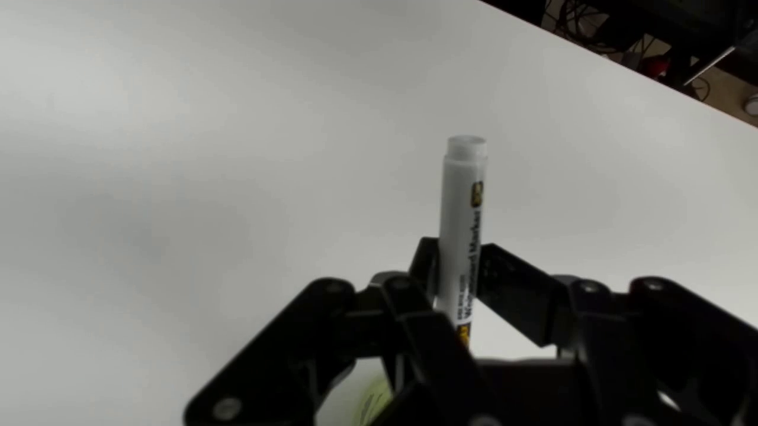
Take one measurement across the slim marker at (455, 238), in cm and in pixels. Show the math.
Actual size ~ 1.4 cm
Edge pixels: (439, 237), (480, 240)
Size in pixels = sqrt((480 - 439)**2 + (240 - 237)**2) = 41 px
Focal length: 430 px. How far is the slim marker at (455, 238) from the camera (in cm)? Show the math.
Distance = focal length * actual size / size in pixels = 430 * 1.4 / 41 = 14.7 cm
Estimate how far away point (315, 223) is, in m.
0.331
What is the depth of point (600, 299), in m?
0.114
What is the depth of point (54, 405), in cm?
26.5
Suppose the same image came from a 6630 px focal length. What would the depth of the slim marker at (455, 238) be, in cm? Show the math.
Distance = focal length * actual size / size in pixels = 6630 * 1.4 / 41 = 226.4 cm
